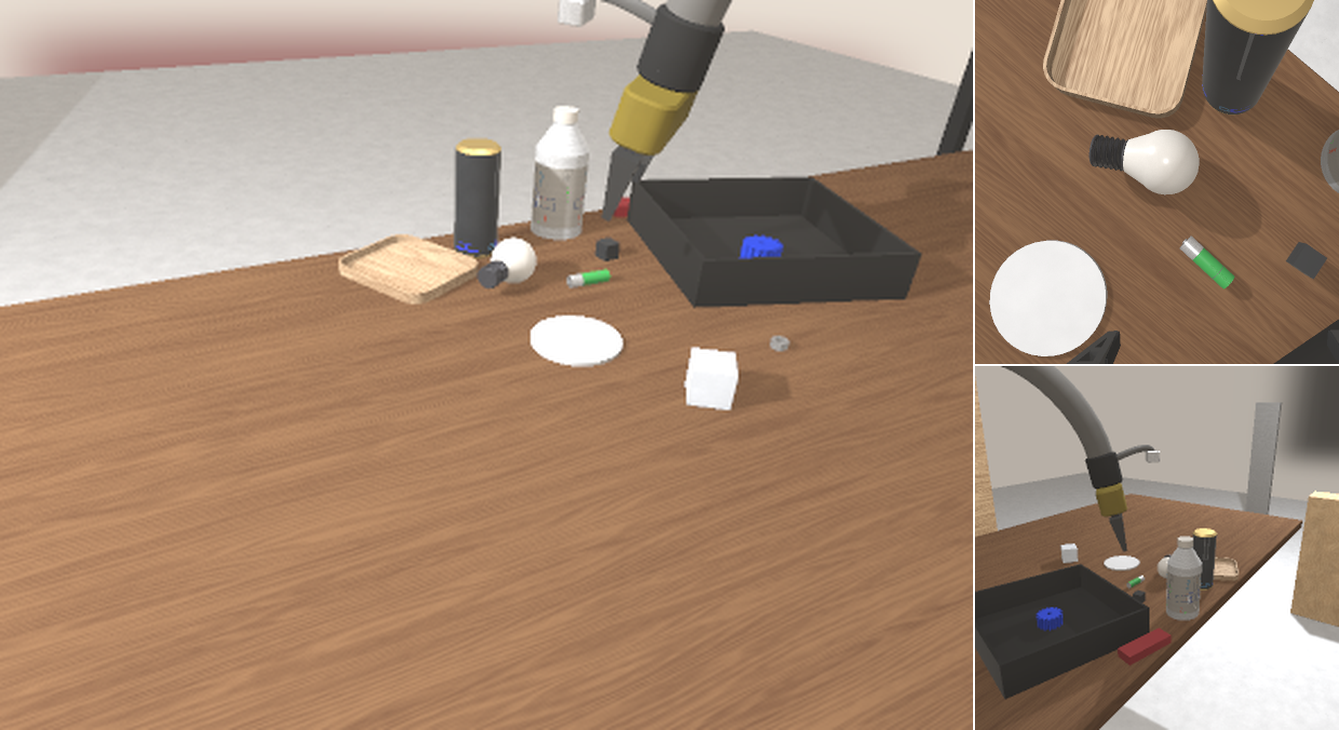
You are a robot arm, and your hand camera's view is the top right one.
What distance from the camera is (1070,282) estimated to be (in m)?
0.278

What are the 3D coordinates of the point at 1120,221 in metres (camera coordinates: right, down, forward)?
(-0.030, 0.034, 0.282)

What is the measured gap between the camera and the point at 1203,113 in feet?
0.929

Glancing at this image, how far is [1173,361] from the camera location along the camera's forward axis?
0.265 meters

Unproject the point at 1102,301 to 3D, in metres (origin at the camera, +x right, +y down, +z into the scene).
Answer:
(-0.044, 0.099, 0.273)

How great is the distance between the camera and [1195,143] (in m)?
0.281

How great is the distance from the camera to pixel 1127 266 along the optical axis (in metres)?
0.277

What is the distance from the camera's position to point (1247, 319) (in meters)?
0.261

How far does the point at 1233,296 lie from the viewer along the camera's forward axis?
0.867 feet

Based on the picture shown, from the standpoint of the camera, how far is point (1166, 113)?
0.278 m

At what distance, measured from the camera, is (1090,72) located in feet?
0.968

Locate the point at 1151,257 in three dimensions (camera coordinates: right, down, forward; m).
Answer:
(-0.004, 0.064, 0.276)
